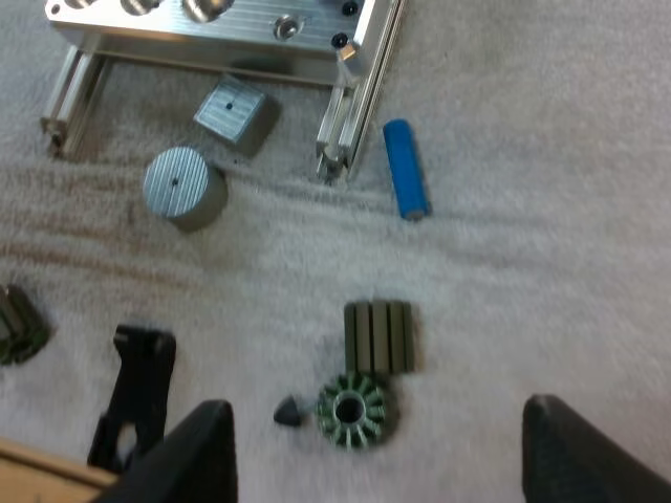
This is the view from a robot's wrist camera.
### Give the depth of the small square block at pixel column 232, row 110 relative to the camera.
I'd say 0.433 m.

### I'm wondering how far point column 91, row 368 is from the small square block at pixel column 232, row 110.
Roughly 0.201 m.

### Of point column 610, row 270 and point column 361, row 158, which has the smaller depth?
Point column 610, row 270, I think.

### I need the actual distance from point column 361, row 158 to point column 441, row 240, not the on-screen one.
Best guess: 0.080 m.

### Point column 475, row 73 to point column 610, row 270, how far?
Best guess: 0.156 m.

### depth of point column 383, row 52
I'd estimate 0.428 m.

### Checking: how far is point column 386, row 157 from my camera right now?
Its depth is about 0.425 m.

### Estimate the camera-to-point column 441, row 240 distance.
It's 0.399 m away.

